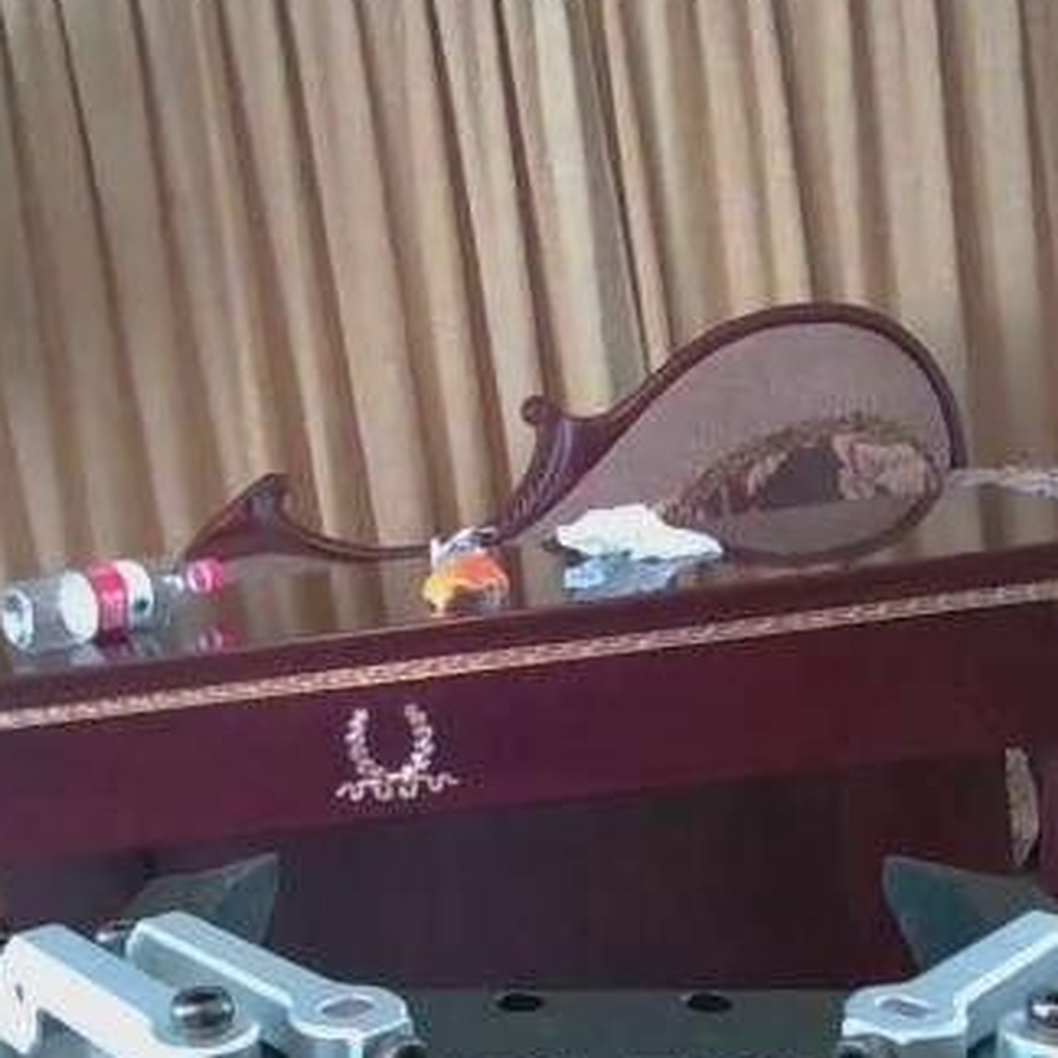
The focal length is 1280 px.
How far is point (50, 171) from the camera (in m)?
3.061
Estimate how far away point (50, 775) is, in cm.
100.7
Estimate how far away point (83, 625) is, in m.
1.086
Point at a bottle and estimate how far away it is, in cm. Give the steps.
Location: (102, 602)
Edge pixels: (1, 626), (188, 581)
Size in the image = sqrt((188 - 1)^2 + (626 - 581)^2) = 192 px
True size ≈ 16.6 cm
Distance = focal length * true size / size in the image = 1280 * 16.6 / 192 = 110.7 cm
